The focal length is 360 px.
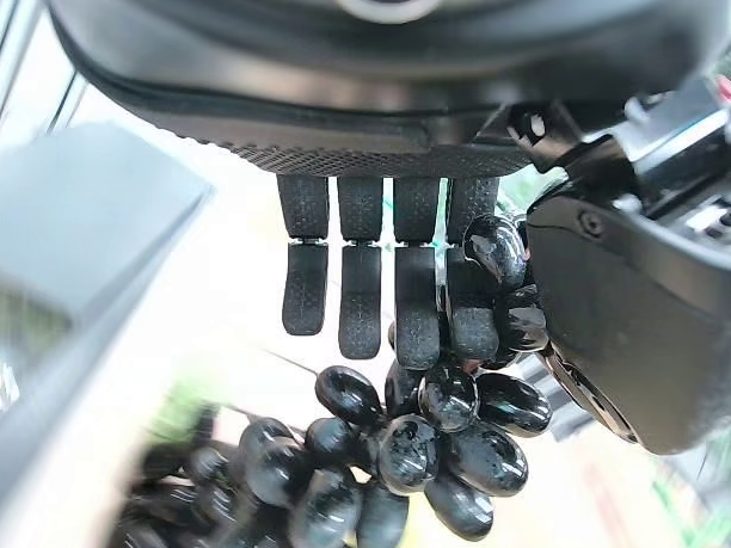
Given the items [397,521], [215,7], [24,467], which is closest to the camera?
[215,7]

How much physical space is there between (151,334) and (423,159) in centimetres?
24.4

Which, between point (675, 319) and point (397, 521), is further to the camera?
point (397, 521)

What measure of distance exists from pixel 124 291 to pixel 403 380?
0.23m

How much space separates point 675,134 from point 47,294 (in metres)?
0.30

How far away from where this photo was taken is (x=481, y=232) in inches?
4.20

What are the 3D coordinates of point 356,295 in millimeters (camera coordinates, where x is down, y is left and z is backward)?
(8, 3, -129)

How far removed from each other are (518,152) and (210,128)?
0.195 feet

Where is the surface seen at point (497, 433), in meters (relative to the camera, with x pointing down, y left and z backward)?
(0.048, -0.040, -0.105)

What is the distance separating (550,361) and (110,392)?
0.768 feet

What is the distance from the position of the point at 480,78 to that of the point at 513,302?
2.76 inches

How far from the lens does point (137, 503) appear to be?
0.18 metres

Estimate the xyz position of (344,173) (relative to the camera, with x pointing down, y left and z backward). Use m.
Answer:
(-0.026, 0.005, -0.093)

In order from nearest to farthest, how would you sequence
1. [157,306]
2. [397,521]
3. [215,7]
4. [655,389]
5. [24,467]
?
1. [215,7]
2. [655,389]
3. [397,521]
4. [24,467]
5. [157,306]

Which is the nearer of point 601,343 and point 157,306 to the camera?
point 601,343

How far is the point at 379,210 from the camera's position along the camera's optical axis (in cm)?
12.0

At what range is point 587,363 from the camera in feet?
0.26

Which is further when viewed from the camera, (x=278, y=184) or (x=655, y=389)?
(x=278, y=184)

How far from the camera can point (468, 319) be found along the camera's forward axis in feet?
0.36

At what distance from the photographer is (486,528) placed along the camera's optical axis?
4.22 inches

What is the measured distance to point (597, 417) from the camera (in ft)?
0.30

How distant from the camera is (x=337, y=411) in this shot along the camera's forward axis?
0.13 m

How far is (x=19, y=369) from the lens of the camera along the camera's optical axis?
19.4cm
